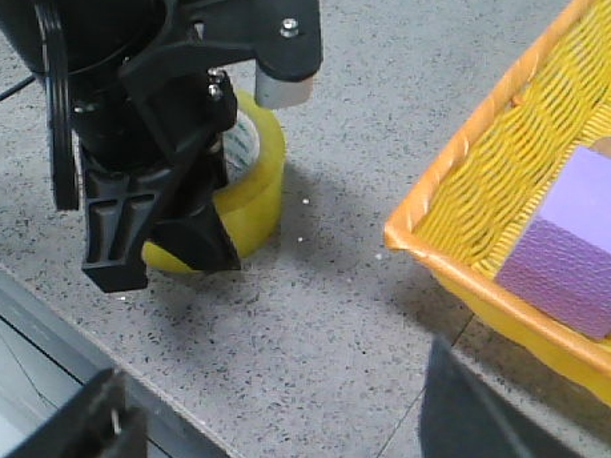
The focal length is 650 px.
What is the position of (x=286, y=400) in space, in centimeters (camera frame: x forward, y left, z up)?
(33.0, 0.9, -8.6)

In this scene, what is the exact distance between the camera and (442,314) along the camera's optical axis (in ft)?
1.203

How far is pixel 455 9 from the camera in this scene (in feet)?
1.782

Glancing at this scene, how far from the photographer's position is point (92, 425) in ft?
0.292

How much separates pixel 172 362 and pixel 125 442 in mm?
243

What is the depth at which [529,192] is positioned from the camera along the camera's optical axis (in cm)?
40.6

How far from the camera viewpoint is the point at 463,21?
53.4cm

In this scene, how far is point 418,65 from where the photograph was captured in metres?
0.497

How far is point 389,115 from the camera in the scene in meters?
0.462

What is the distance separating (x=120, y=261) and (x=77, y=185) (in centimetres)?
3.7

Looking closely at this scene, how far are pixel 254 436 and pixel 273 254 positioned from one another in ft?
0.354

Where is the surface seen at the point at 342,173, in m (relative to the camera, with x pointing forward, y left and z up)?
(0.427, -0.024, 0.036)

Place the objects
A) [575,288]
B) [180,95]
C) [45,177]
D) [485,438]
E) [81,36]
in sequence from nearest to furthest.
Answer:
[485,438] → [81,36] → [180,95] → [575,288] → [45,177]

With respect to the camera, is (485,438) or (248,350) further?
(248,350)

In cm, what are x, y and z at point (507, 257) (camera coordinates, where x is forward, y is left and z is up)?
(34.0, -10.2, -1.5)

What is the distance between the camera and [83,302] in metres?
0.355

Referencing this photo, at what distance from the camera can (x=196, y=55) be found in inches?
9.08

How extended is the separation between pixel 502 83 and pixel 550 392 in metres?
0.174

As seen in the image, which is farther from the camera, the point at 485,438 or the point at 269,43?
the point at 269,43

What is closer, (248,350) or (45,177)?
(248,350)

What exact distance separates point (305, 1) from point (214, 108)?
0.062 metres

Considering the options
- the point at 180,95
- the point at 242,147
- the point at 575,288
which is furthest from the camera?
the point at 242,147

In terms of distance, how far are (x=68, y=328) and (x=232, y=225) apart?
106mm
